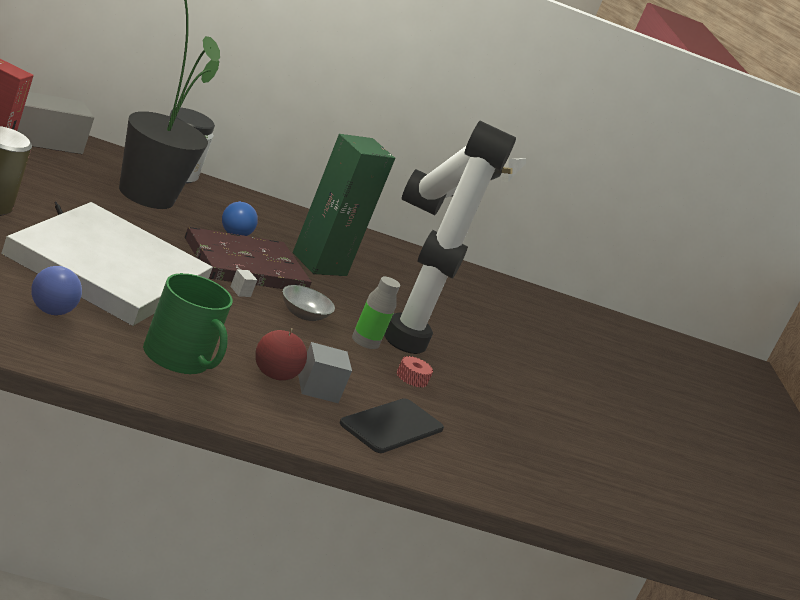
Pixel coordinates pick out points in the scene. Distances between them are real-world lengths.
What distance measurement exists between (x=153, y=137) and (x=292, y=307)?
1.182 feet

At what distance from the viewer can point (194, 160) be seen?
2358 millimetres

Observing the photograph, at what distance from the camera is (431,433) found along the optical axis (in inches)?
80.76

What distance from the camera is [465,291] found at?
2.564 meters

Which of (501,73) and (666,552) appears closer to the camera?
(666,552)

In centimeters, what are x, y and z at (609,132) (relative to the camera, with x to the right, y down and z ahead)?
(36.7, -29.3, 263.8)

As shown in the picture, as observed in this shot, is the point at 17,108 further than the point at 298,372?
Yes

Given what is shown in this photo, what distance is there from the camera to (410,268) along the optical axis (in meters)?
2.562

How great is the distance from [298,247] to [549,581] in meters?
1.024

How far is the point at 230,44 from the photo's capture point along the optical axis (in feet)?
8.282

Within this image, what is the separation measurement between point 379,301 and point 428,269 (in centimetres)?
9.0

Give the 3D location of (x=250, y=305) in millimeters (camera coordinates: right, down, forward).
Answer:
(-219, 8, 2202)

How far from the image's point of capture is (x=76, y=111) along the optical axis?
2.423m

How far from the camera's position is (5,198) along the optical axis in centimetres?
213.5

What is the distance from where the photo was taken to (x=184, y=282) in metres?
1.983

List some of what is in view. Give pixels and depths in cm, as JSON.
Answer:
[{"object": "block", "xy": [56, 123], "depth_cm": 240.7}]

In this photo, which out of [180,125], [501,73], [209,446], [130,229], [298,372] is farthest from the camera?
[501,73]

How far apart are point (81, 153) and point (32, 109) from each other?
118mm
